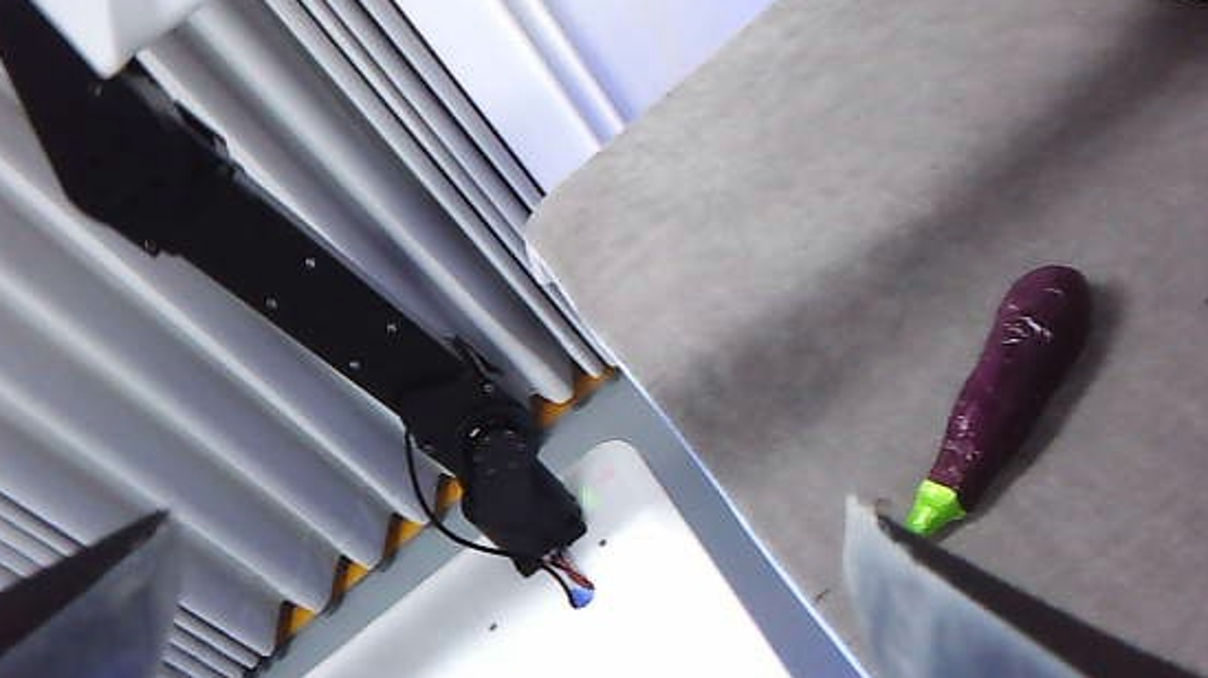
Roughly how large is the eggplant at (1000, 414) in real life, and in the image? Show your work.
Real size ≈ 15.1 cm
Edges: (952, 521), (1068, 267)
Size in pixels = √((1068 − 952)² + (521 − 267)²) = 279 px
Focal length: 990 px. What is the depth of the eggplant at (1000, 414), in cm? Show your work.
Distance from the camera = focal length × real size / size in pixels = 990 × 15.1 / 279 = 53.6 cm
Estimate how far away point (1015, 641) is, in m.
0.094
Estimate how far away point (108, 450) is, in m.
1.643
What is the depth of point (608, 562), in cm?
62.1
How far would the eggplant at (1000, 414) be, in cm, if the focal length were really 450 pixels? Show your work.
Distance from the camera = focal length × real size / size in pixels = 450 × 15.1 / 279 = 24.4 cm
